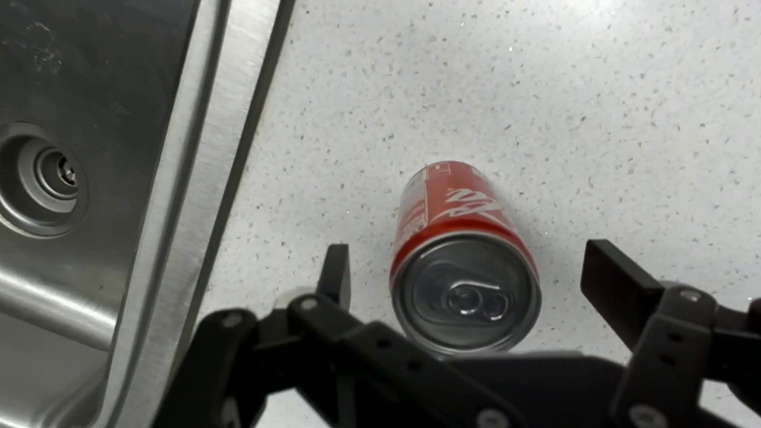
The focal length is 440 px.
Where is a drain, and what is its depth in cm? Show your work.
Pixel: (43, 198)
Edge pixels: (43, 129), (43, 235)
Size in the image = 235 - 129 = 106 px
Actual size ≈ 10.0 cm
Depth = focal length · actual size / size in the image = 440 · 10.0 / 106 = 41.5 cm
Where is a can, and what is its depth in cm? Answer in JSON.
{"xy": [466, 295], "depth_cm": 16.0}
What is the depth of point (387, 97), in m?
0.24
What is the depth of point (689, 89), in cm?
23.3
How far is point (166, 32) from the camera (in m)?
0.35
